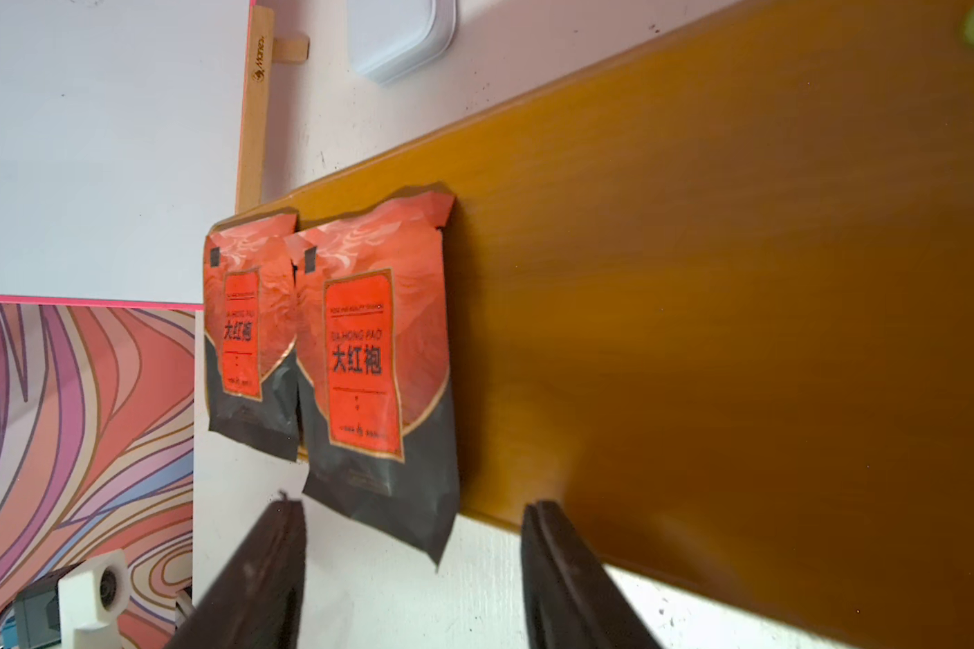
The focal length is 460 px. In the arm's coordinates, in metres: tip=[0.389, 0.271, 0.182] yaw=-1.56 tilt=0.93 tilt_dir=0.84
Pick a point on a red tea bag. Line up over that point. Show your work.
Red tea bag: at (371, 309)
Going straight down, the gripper lands at: (497, 496)
Gap right in the picture ≈ -0.038 m
Gap up in the picture ≈ 0.042 m
Picture right, in the arm's axes = (cos(yaw), sin(yaw)) = (cos(-1.56), sin(-1.56)) = (0.011, -1.000)
Picture up, in the arm's axes = (-sin(yaw), cos(yaw)) = (1.000, 0.011)
Move = gap right × picture right + gap up × picture up = -0.038 × (0.011, -1.000) + 0.042 × (1.000, 0.011) = (0.042, 0.038) m
Goal = tip + move = (0.389, 0.271) + (0.042, 0.038) = (0.431, 0.309) m
Distance to move = √(0.042² + 0.038²) = 0.057 m
Lined up before moving (within 0.02 m)? 0.057 ≥ 0.02, so no
